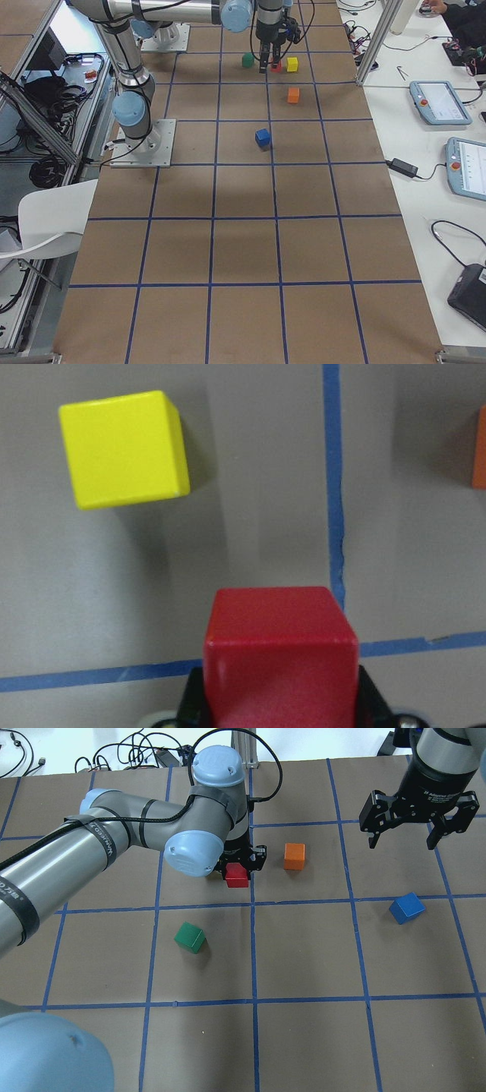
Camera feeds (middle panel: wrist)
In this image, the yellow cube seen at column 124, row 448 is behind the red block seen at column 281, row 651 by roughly 5.4 cm.
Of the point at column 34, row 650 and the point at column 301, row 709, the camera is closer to the point at column 301, row 709.
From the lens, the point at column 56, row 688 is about 25.3 cm away.
